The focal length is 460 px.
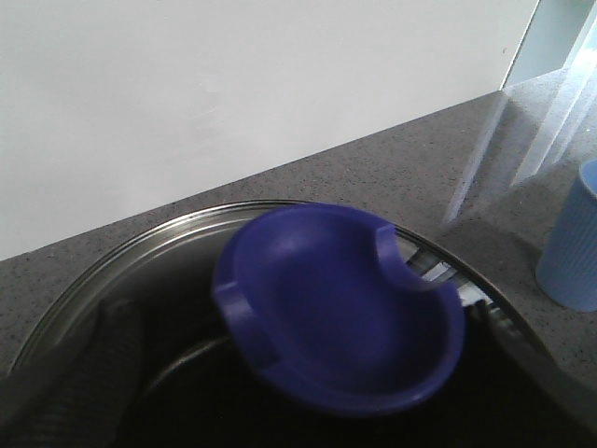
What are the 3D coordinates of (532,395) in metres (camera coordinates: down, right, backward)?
(0.032, 0.039, -0.077)

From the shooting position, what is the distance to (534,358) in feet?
0.275

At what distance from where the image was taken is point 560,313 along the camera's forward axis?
360 mm

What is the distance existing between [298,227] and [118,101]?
0.255 meters

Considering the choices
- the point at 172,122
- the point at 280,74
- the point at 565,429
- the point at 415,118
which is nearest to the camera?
the point at 565,429

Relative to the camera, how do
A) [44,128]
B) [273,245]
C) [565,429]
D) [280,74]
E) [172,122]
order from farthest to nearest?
[280,74], [172,122], [44,128], [273,245], [565,429]

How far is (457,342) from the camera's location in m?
0.105

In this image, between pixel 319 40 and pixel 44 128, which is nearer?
pixel 44 128

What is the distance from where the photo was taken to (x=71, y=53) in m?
0.299

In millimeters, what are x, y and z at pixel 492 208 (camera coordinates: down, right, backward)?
(5, 192, -458)

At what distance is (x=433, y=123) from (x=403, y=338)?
490 millimetres

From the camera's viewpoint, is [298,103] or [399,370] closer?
[399,370]

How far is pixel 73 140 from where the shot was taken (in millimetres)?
336

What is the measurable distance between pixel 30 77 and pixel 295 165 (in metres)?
0.244

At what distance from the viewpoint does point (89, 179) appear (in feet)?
1.200

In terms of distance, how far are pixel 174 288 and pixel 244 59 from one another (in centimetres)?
25.2

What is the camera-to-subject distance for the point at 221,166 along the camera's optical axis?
447 millimetres

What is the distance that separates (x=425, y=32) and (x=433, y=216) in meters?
0.217

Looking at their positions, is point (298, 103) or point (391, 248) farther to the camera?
point (298, 103)

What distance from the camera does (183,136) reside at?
1.305 ft

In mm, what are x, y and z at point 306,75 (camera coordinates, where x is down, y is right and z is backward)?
(-124, 7, -444)

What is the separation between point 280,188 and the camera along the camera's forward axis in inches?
17.10

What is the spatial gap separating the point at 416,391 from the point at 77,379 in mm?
66
